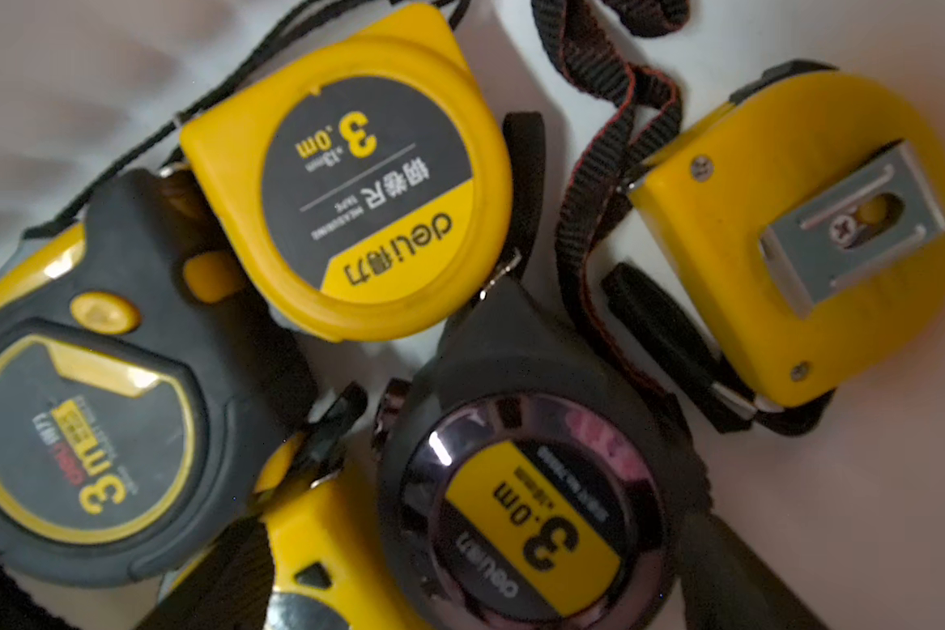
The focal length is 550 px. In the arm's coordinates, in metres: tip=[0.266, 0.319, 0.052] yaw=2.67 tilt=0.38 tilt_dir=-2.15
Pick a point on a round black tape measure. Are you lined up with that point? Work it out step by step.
Round black tape measure: at (533, 522)
Spot straight below the gripper: (478, 525)
Gap right in the image ≈ 0.011 m
Gap up in the image ≈ 0.001 m
Image right, in the arm's axes = (cos(yaw), sin(yaw)) = (cos(2.67), sin(2.67)) = (-0.891, 0.454)
Image up, in the arm's axes = (-sin(yaw), cos(yaw)) = (-0.454, -0.891)
Move = gap right × image right + gap up × image up = 0.011 × (-0.891, 0.454) + 0.001 × (-0.454, -0.891) = (-0.010, 0.004) m
Target = tip + move = (0.266, 0.319) + (-0.010, 0.004) = (0.256, 0.323) m
Distance to move = √((-0.010)² + 0.004²) = 0.011 m
Lined up (within 0.02 m)? 0.011 < 0.02, so yes
